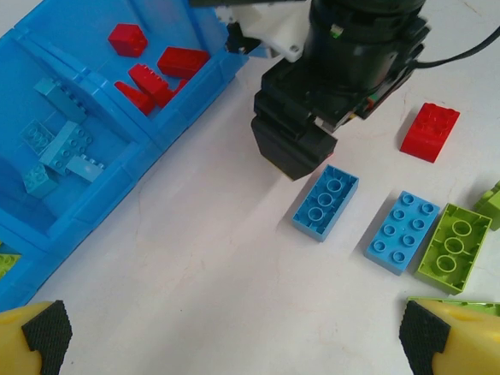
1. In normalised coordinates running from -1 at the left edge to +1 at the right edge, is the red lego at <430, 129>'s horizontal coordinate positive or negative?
positive
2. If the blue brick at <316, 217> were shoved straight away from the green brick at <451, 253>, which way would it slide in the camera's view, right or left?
left
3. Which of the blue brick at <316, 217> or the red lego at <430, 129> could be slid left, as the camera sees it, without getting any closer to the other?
the blue brick
